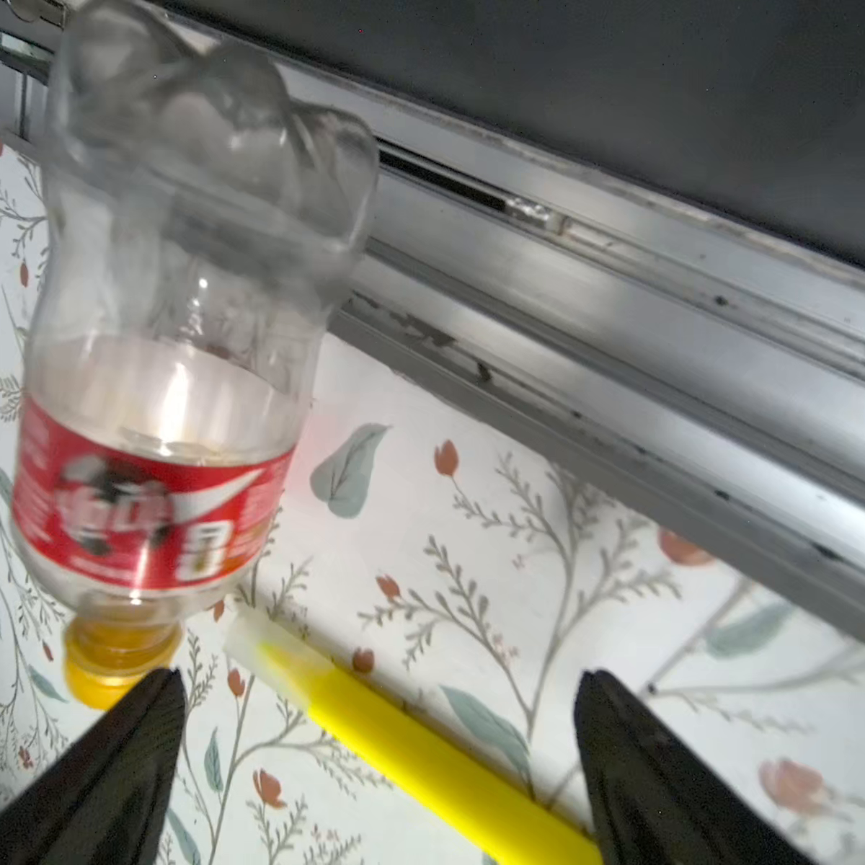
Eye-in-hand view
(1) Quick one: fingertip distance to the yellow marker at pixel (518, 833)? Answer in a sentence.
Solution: From the fingertips, the distance to the yellow marker at pixel (518, 833) comes to 0.067 m.
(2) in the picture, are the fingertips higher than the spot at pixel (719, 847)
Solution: Yes.
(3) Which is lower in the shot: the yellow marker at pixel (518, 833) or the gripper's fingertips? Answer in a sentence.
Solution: In the shot, the yellow marker at pixel (518, 833) appears lower than the gripper's fingertips.
